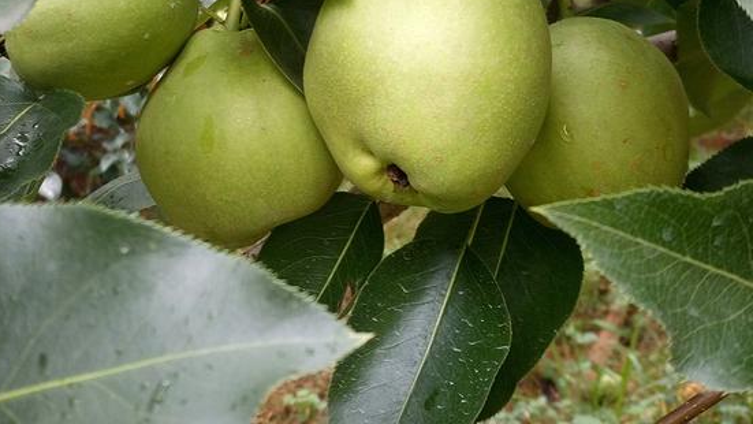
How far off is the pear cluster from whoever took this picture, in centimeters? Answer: ~40.3 centimeters
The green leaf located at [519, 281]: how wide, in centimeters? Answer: ~6.0 centimeters
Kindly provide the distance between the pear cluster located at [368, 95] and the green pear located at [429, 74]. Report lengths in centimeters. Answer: ~2.0 centimeters
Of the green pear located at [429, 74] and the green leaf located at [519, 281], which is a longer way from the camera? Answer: the green leaf
